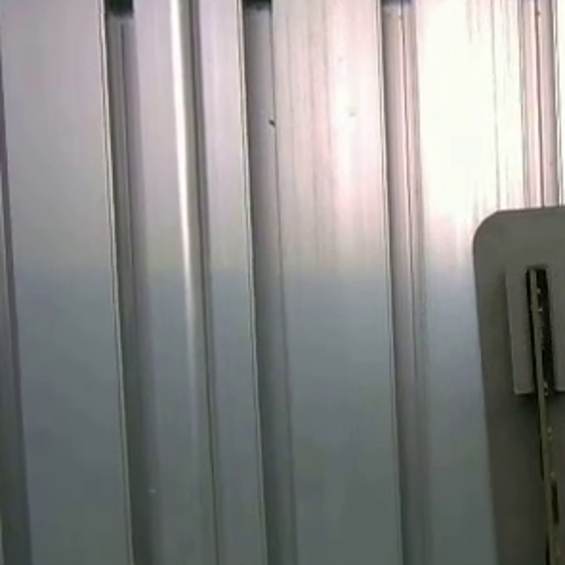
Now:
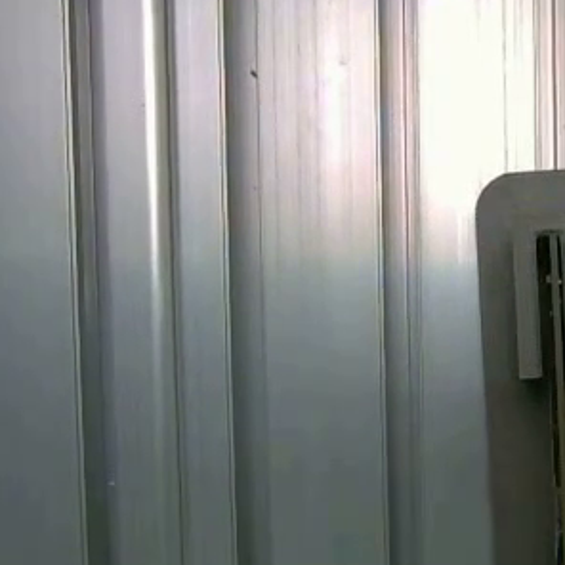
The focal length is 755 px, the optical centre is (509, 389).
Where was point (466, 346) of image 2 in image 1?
[466, 362]
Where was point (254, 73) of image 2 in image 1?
[273, 123]
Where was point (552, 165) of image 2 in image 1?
[539, 197]
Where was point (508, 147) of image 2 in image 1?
[500, 180]
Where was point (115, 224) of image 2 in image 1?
[152, 258]
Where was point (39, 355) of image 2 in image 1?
[85, 376]
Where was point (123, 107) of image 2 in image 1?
[157, 154]
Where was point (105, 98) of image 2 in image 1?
[141, 146]
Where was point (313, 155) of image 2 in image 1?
[328, 194]
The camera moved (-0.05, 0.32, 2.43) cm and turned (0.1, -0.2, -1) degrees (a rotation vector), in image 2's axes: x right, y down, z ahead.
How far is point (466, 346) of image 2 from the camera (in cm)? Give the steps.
In image 1: (466, 362)
Lens distortion: small
Without the rotation = (466, 362) rotated by (-0.1, 0.2, 1) degrees = (469, 363)
Parallax in y = 363 − 346 = 17 px
Pixels from centre = 363 − 389 = -26 px
Depth = (focal length × move down − pixels from centre × move ahead) ÷ parallax = (755 × 0.32 − (-26) × 2.43) ÷ 17 = (241.6 − (-63.18)) ÷ 17 = 304.78 ÷ 17 = 17.9 cm
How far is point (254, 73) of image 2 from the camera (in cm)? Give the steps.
In image 1: (273, 123)
Lens distortion: small
Without the rotation = (273, 123) rotated by (-0.1, 0.2, 1) degrees = (281, 121)
Parallax in y = 121 − 73 = 48 px
Pixels from centre = 121 − 389 = -268 px
Depth = (focal length × move down − pixels from centre × move ahead) ÷ parallax = (755 × 0.32 − (-268) × 2.43) ÷ 48 = (241.6 − (-651.24)) ÷ 48 = 892.84 ÷ 48 = 18.6 cm
